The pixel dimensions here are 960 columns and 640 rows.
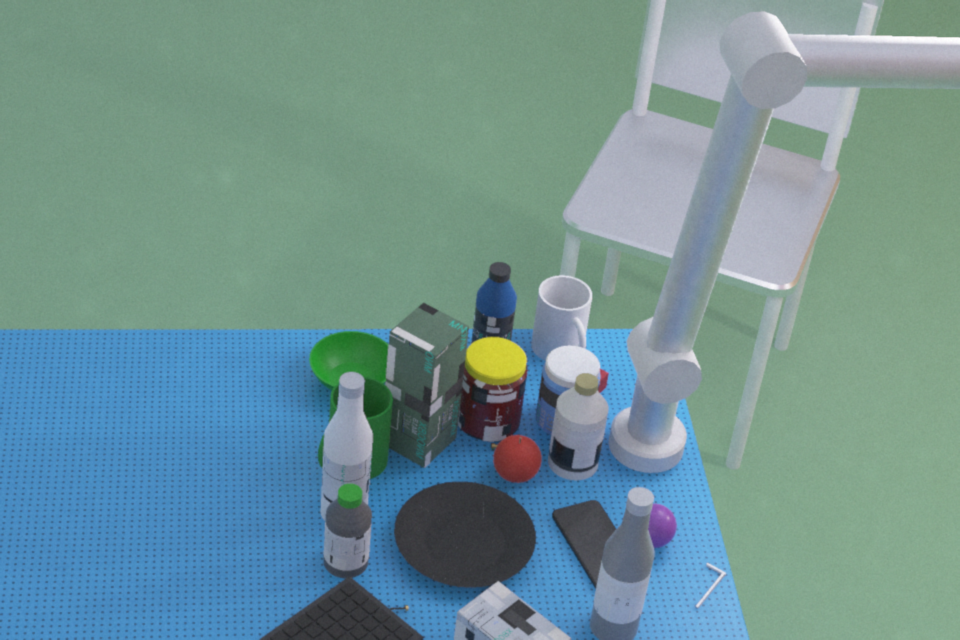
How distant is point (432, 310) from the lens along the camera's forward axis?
242.2 cm

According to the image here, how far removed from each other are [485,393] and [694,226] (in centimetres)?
38.1

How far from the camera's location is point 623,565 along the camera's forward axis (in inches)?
86.72

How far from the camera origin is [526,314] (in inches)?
152.75

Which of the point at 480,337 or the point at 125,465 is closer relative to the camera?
the point at 125,465

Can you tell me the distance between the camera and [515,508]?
2.429 meters

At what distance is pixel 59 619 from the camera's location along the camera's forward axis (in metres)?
2.246

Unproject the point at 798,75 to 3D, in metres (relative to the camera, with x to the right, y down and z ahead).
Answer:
(0.362, -0.278, 2.130)

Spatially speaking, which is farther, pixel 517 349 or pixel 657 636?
pixel 517 349

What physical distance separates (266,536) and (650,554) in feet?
1.638

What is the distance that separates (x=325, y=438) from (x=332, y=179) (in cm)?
190.8

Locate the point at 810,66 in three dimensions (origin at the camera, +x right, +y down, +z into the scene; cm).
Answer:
(37.8, -29.0, 214.7)

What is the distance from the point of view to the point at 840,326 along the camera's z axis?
3.942 metres

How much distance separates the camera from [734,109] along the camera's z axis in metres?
2.177

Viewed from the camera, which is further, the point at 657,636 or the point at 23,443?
the point at 23,443

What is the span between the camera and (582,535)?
7.921ft

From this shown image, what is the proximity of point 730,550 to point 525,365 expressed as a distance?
3.567 feet
